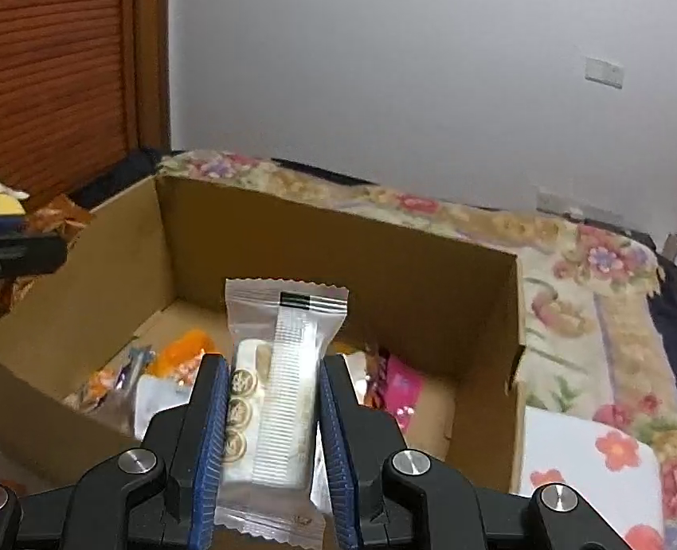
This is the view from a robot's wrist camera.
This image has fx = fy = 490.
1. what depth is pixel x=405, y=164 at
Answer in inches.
82.9 in, roughly.
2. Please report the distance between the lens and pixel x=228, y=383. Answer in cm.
Looks like 11.4 cm.
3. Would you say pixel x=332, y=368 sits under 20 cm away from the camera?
Yes.
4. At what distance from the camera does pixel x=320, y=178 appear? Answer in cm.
Depth: 141.5 cm.
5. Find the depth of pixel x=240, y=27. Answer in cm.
It's roughly 196.6 cm from the lens.
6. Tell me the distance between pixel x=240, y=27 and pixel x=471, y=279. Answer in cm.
It comes to 202.6 cm.
